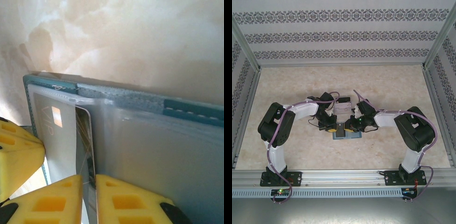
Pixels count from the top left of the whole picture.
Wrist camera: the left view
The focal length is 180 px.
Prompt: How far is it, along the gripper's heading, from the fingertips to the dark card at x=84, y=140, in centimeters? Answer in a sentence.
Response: Moving straight along its axis, the tool tip reaches the level of the dark card at x=84, y=140 after 0.8 centimeters.

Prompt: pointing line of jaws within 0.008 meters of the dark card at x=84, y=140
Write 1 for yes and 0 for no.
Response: 0

